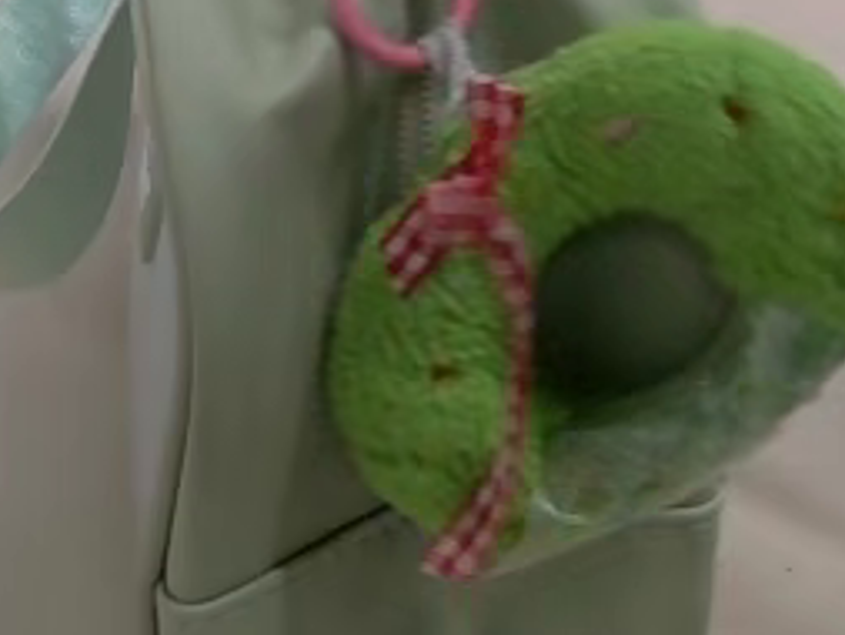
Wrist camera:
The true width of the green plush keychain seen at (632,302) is 0.070 meters.
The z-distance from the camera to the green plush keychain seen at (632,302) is 0.154 meters.
